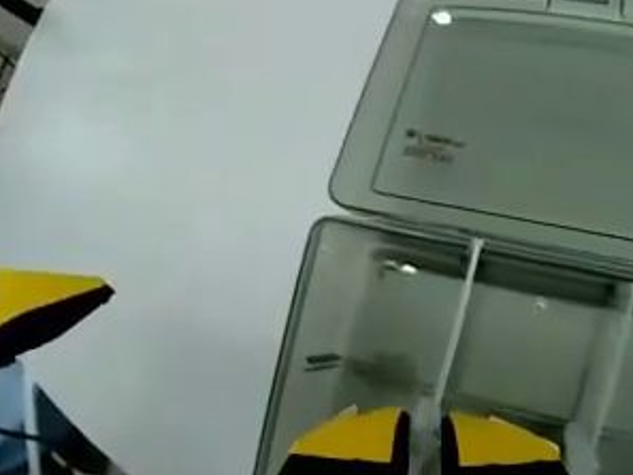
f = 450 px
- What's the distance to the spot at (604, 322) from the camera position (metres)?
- Depth: 0.144 m.
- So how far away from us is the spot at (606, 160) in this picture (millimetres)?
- I'd say 133 mm.
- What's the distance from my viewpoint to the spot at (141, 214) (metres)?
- About 0.287 m.
